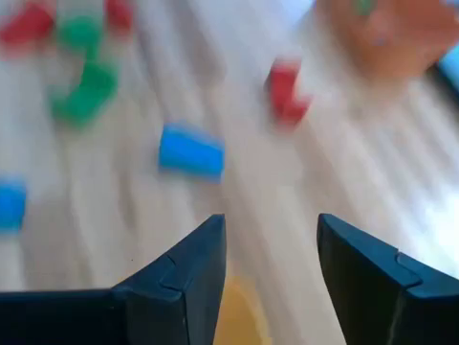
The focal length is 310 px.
Query: How far is the red block @ (120, 14) displaced vertically from the end effector's aim, in the end effector frame (inches)? Answer in a sentence.
Result: In end-effector coordinates, the vertical delta from the gripper's pointing axis to the red block @ (120, 14) is 3.8 inches up.
Query: The red block @ (120, 14) is to the right of the end effector, true? Reply YES or NO.
Result: NO
Query: Depth reading at the red block @ (120, 14) (inches)? Answer in a sentence.
Result: Measured from the camera, the red block @ (120, 14) is 12.7 inches away.
Query: Which way must you shift to be aligned with the blue block @ (192, 153): left or right? Answer in a sentence.
Result: Measured against the claw, the blue block @ (192, 153) lies left.
Query: Advance the TCP 10 inches along its approach direction: would it remain short of the blue block @ (192, 153)? Reply YES or NO.
Result: NO
